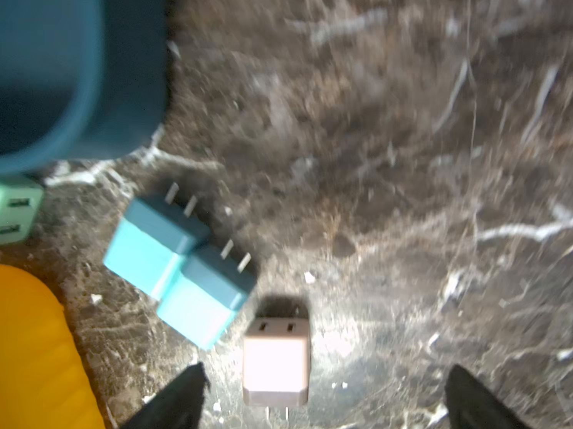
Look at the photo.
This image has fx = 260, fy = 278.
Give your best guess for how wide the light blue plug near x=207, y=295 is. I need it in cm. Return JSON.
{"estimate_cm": 4.0}

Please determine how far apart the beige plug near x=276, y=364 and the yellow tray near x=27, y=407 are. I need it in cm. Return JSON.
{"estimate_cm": 13.9}

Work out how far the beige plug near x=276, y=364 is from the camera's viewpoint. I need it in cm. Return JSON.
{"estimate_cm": 16.0}

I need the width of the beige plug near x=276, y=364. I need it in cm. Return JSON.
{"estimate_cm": 4.1}

